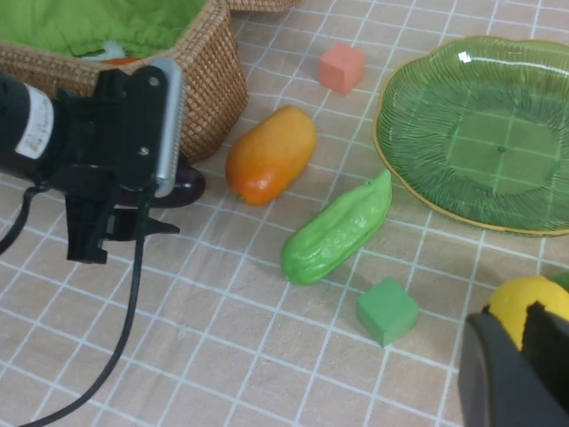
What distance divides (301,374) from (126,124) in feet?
0.74

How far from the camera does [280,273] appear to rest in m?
0.47

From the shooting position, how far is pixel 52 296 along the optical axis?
484mm

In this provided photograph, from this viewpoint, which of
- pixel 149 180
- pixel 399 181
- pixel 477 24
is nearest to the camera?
pixel 149 180

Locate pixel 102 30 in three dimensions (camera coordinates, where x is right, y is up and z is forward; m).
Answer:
(-0.205, 0.206, 0.618)

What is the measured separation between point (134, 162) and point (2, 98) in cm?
7.9

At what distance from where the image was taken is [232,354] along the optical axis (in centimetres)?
43.3

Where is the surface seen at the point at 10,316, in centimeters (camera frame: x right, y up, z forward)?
(-23.9, -9.0, 47.8)

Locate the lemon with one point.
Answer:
(554, 302)

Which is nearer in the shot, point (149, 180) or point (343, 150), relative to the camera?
point (149, 180)

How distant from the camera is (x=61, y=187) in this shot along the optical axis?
0.36m

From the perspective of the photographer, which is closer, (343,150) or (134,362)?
(134,362)

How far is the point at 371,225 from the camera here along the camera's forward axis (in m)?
0.45

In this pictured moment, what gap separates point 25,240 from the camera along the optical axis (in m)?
0.53

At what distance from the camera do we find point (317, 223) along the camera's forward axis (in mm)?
442

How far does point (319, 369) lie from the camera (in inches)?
16.46

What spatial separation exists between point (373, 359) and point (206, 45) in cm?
30.3

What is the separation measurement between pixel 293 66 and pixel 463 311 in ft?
1.15
